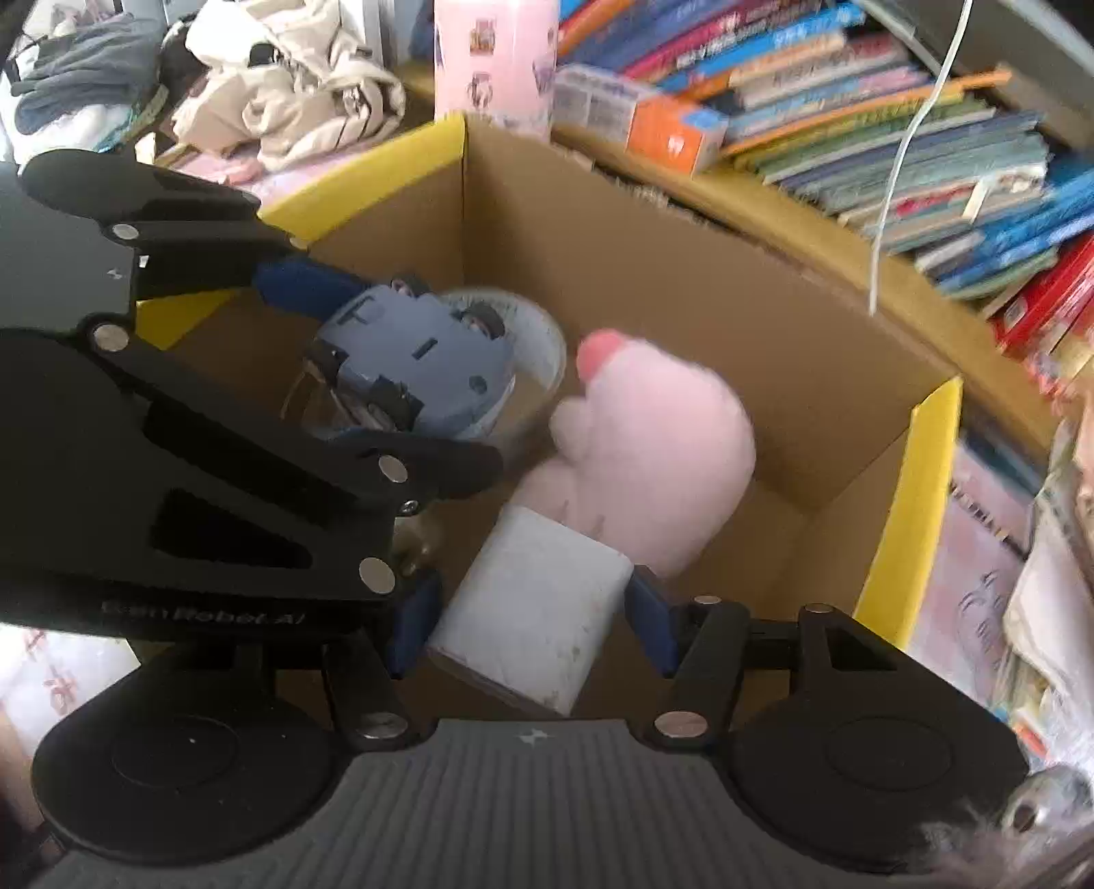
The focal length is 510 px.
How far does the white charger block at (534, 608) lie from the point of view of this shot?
Its depth is about 12.3 centimeters.
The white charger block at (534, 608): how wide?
The white charger block at (534, 608): about 3.9 centimeters.
